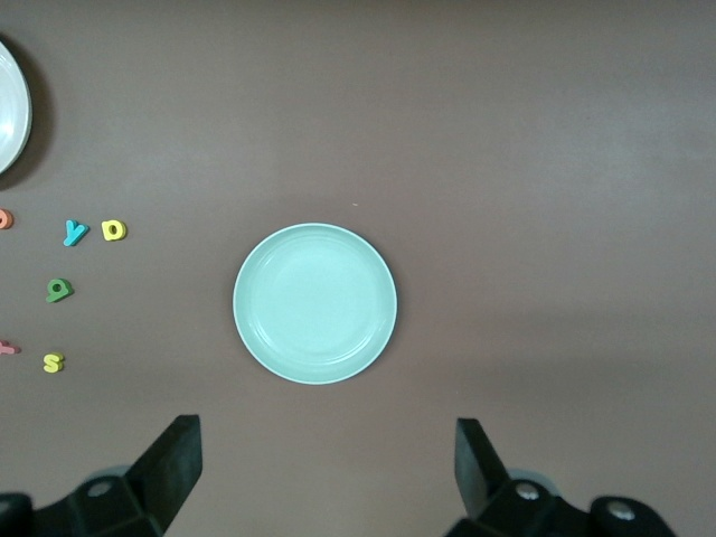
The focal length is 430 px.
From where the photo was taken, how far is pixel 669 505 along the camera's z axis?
56.7 centimetres

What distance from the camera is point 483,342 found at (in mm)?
548

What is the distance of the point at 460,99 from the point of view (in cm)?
51.5

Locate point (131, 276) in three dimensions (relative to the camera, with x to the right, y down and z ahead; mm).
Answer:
(-293, 8, 550)

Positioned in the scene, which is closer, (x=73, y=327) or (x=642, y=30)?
(x=642, y=30)

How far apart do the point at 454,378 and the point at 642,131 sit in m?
0.378

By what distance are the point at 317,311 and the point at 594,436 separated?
1.299 feet

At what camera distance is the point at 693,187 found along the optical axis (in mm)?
521

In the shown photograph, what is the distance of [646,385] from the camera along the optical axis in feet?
1.803

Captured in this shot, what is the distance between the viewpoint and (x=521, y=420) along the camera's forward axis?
55.9cm

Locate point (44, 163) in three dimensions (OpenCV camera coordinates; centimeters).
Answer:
(-39.6, -13.3, 53.6)

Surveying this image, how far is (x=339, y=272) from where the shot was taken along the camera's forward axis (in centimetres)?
53.6

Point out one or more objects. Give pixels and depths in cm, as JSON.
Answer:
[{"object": "empty green plate", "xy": [314, 303], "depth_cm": 54.3}]

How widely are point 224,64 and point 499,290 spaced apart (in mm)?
434

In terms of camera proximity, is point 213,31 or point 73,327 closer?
point 213,31

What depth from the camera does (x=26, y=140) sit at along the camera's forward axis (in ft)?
1.681

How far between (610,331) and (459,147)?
300mm
